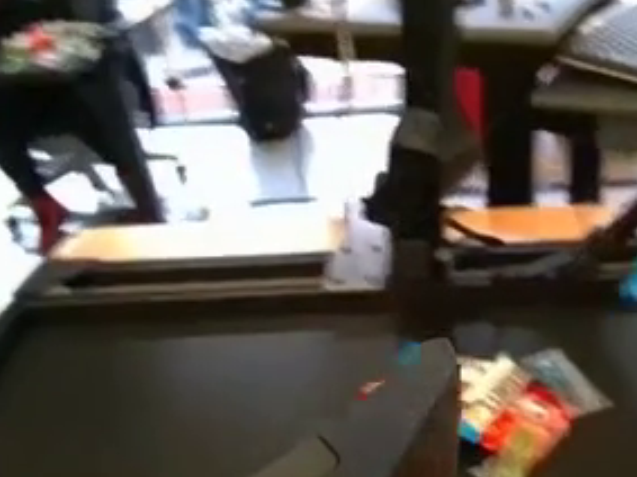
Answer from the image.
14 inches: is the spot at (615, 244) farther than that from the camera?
yes
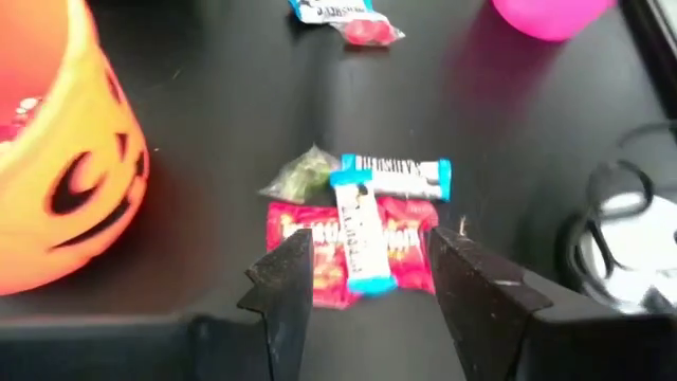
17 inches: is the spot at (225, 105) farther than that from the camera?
no
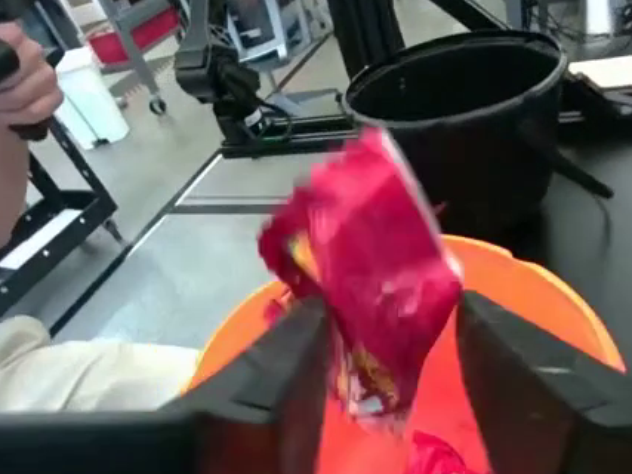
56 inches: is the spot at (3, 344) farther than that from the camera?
no
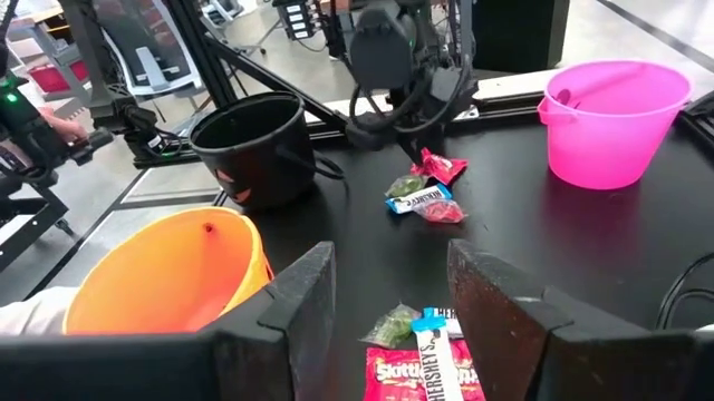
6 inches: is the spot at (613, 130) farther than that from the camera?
yes
